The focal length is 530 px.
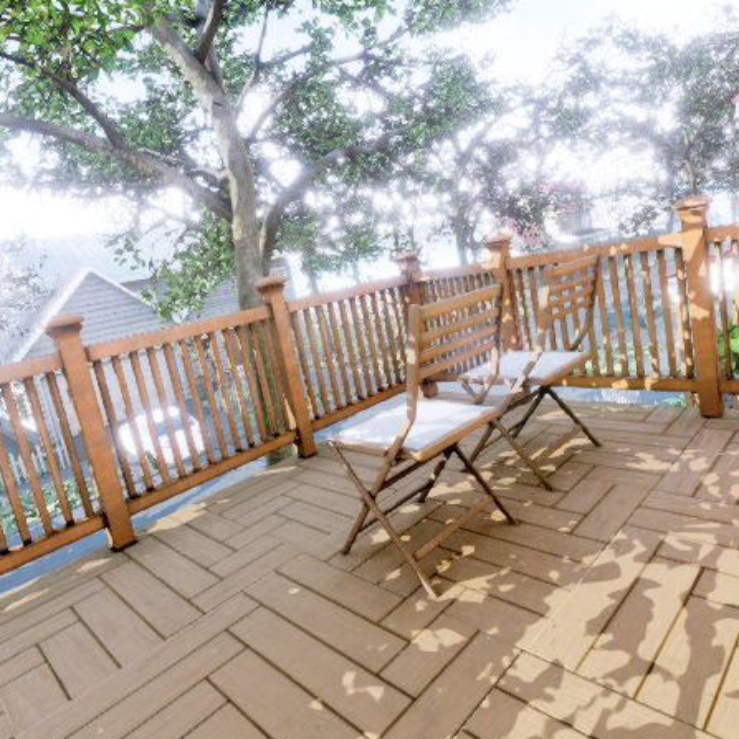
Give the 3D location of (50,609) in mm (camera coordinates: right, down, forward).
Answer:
(-1242, 927, 2159)

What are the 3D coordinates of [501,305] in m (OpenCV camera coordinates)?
(0.46, -0.23, 1.81)

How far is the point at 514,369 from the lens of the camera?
2335 millimetres

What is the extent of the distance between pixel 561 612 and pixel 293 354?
6.73 feet

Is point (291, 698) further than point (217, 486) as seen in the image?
No

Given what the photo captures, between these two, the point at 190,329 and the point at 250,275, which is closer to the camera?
the point at 190,329

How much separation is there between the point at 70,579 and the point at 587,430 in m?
2.45

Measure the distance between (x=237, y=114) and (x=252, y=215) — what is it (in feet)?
35.0

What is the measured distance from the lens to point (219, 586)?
2.07 m

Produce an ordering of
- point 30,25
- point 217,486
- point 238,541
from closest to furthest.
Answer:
point 238,541 < point 30,25 < point 217,486

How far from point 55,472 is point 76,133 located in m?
7.81

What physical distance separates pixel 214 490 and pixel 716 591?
548 inches

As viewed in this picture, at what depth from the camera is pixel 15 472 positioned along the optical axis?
17.7 meters

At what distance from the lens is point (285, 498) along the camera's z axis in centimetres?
274

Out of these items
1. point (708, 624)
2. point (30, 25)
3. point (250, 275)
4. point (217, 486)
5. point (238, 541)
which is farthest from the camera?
point (217, 486)

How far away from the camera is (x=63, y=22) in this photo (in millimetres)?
5498

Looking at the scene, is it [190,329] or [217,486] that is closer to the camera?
[190,329]

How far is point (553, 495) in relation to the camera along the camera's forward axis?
7.31 ft

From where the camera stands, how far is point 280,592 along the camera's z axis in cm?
195

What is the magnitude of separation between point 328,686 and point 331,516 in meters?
0.99

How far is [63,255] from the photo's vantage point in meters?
29.3

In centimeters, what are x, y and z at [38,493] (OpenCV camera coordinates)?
(-141, 52, 233)

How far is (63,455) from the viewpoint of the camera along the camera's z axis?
19.3 meters
